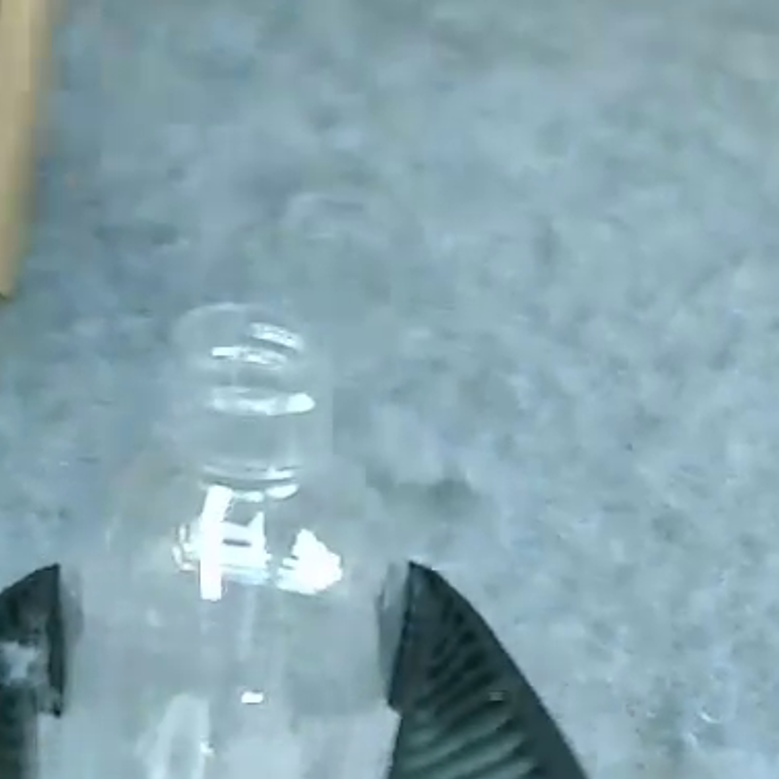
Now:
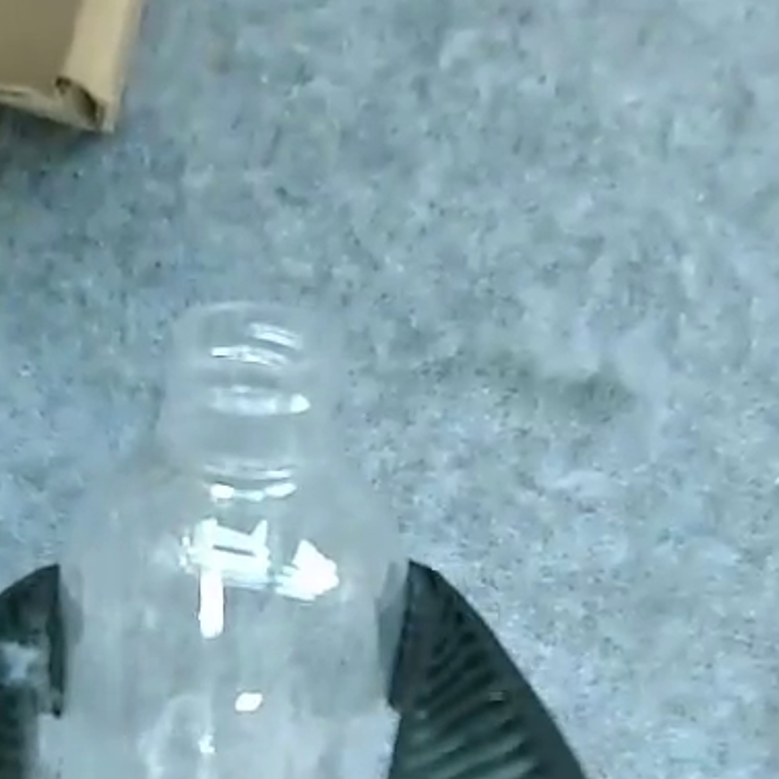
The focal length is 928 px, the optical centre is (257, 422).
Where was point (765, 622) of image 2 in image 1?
[621, 687]
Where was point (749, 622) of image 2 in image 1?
[607, 688]
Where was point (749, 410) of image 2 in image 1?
[585, 500]
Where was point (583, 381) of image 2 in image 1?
[435, 484]
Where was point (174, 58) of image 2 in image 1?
[64, 231]
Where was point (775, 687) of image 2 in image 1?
[639, 745]
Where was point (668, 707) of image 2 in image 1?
hidden
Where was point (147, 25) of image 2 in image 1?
[40, 205]
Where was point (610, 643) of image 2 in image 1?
hidden
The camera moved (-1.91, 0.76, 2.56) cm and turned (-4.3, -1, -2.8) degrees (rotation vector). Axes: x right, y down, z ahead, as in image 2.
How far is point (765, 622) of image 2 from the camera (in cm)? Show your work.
Match in image 1: (621, 687)
Lens distortion: small
Without the rotation = (621, 687) rotated by (4.3, 1, 2.8) degrees = (621, 632)
Shift in x = 621 - 765 = -144 px
Pixels from centre = 621 - 257 = 364 px
Depth = (focal length × move right - pixels from centre × move ahead) / shift = (928 × (-1.91) - 364 × 2.56) / (-144) = (-1772.48 - 931.84) / (-144) = -2704.32 / (-144) = 18.8 cm
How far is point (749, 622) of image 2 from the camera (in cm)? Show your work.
Match in image 1: (607, 688)
Lens distortion: small
Without the rotation = (607, 688) rotated by (4.3, 1, 2.8) degrees = (607, 632)
Shift in x = 607 - 749 = -142 px
Pixels from centre = 607 - 257 = 350 px
Depth = (focal length × move right - pixels from centre × move ahead) / shift = (928 × (-1.91) - 350 × 2.56) / (-142) = (-1772.48 - 896) / (-142) = -2668.48 / (-142) = 18.8 cm
